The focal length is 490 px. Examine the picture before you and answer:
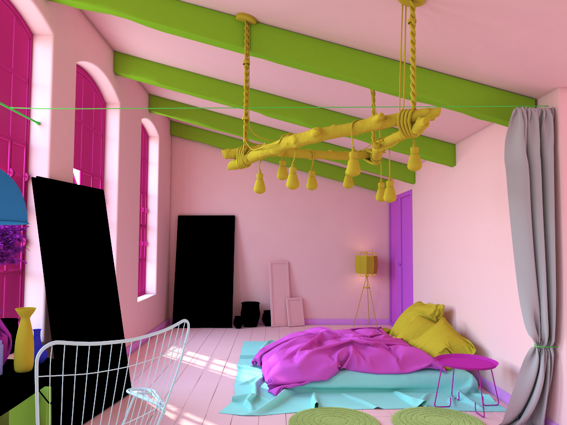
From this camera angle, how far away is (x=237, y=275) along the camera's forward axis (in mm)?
9959

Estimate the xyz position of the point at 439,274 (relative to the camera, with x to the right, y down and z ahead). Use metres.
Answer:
(2.24, 0.80, 7.05)

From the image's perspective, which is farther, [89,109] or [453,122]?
[89,109]

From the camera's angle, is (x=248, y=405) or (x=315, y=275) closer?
(x=248, y=405)

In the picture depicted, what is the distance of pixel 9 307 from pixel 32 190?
1078 millimetres

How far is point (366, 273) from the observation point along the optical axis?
951 cm

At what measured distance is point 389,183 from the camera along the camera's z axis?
3876mm

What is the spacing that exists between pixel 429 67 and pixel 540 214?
159 centimetres

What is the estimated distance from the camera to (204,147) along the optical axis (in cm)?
1010

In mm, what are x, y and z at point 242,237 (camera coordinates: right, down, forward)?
(-829, 387, 10005)

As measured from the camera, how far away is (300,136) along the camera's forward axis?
11.9 feet

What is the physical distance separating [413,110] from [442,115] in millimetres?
2463

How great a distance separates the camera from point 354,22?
13.1 ft

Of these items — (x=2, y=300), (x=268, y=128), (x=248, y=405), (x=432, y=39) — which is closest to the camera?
(x=432, y=39)

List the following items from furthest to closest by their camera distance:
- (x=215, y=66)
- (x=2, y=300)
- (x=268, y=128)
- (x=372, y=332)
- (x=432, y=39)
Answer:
(x=268, y=128) > (x=372, y=332) > (x=215, y=66) > (x=2, y=300) > (x=432, y=39)

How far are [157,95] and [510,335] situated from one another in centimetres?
634

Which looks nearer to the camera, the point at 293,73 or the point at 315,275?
the point at 293,73

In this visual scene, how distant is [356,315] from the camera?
997 centimetres

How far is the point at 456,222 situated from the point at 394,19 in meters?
3.39

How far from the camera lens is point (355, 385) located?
533 centimetres

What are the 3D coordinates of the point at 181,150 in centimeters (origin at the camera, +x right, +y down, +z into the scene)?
(-210, -138, 1007)

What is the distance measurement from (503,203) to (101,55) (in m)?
4.92

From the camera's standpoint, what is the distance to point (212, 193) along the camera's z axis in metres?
10.0
